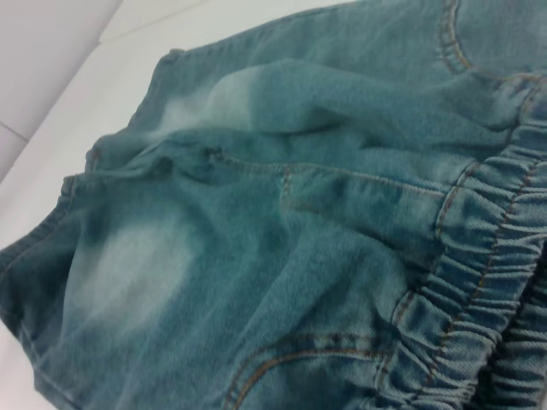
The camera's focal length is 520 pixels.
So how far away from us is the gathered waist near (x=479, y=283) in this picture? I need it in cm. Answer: 21.7 centimetres
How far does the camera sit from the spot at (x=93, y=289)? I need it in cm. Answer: 43.0 centimetres
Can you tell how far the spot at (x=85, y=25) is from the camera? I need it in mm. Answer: 910 millimetres
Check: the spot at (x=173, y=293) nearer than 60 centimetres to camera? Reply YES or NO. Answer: YES
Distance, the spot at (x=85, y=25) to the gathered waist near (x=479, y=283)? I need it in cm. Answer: 88.2 centimetres
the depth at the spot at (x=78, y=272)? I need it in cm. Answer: 46.0 centimetres
